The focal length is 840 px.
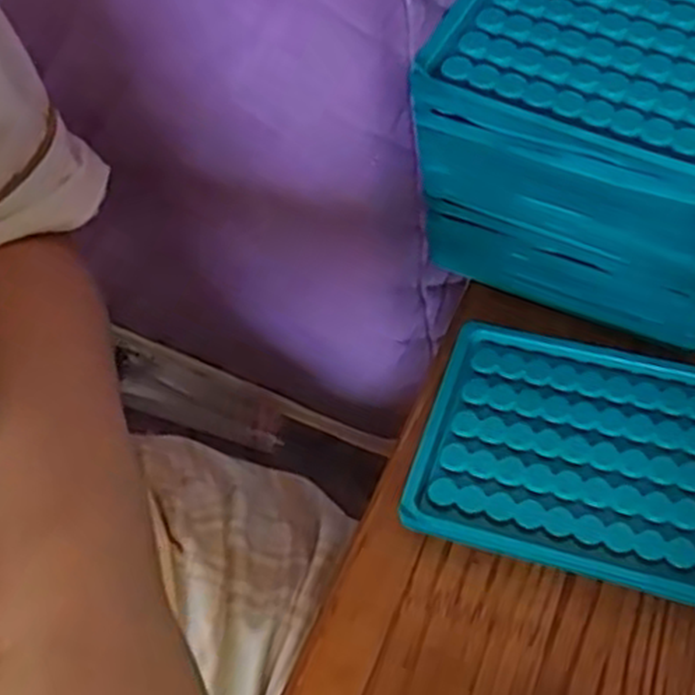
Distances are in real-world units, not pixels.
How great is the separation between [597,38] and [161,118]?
0.602ft

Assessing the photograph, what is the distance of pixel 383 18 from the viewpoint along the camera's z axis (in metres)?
0.297

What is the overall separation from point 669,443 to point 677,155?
0.378ft

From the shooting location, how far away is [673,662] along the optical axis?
29.2 cm

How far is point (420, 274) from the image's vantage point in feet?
1.335

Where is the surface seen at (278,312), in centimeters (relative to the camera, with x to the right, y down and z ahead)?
(-3.2, -1.7, 41.4)

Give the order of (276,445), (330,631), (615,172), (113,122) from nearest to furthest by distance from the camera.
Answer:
(615,172)
(330,631)
(113,122)
(276,445)

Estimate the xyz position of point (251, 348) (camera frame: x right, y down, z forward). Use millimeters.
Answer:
(-49, 0, 455)

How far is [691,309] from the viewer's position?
323mm

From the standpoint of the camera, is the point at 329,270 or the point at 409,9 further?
the point at 329,270

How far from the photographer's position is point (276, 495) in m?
0.417

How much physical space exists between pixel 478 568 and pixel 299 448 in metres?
0.190

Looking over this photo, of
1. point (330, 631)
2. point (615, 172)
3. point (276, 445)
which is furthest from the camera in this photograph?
point (276, 445)

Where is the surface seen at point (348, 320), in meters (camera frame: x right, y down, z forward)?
(0.001, -0.013, 0.412)

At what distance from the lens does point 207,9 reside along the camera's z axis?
315mm

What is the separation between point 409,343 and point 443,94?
155 mm

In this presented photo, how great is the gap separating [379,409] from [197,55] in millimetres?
211

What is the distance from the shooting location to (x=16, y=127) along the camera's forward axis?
28.8 centimetres

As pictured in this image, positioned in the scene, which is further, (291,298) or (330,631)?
(291,298)

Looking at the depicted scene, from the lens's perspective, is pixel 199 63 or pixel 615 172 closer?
pixel 615 172

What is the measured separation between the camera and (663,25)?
307 mm

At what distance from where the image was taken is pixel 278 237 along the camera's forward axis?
1.257 feet

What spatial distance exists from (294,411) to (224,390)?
4.3cm
